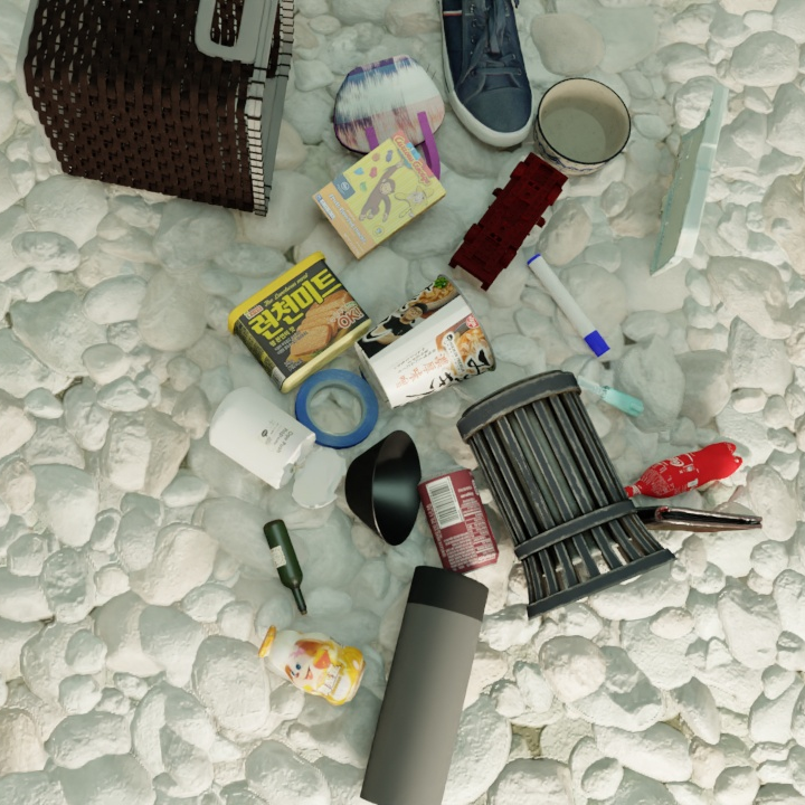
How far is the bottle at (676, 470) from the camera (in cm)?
117.0
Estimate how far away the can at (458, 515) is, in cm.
112.0
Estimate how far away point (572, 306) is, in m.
1.209
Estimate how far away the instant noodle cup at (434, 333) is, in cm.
114.2
